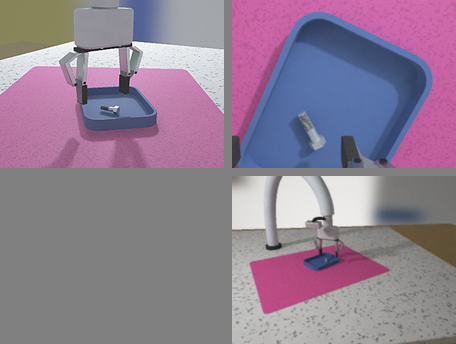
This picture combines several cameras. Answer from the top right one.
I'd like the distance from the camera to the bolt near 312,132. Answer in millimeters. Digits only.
186
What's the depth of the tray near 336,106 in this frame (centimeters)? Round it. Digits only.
19
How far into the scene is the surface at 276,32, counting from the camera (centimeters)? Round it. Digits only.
18
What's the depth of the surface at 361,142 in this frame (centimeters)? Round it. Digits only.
20
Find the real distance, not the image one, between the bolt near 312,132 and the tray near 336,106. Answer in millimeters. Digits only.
30
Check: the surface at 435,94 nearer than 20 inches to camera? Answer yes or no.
Yes
